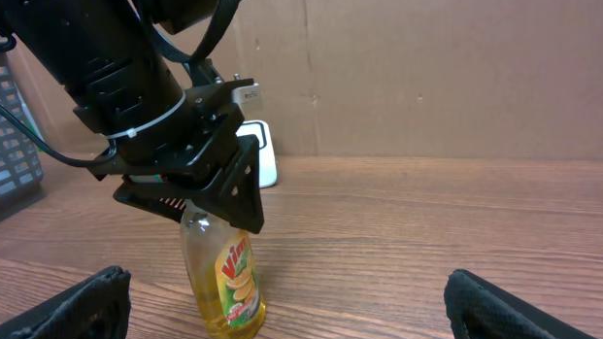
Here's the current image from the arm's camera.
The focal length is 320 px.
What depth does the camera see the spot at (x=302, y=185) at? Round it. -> 55 centimeters
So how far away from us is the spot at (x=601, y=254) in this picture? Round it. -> 34 centimeters
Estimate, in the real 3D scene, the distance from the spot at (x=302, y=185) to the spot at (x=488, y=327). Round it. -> 47 centimeters
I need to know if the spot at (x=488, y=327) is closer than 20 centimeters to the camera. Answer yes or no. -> Yes
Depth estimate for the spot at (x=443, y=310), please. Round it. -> 30 centimeters
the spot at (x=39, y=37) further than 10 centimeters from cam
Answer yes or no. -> Yes
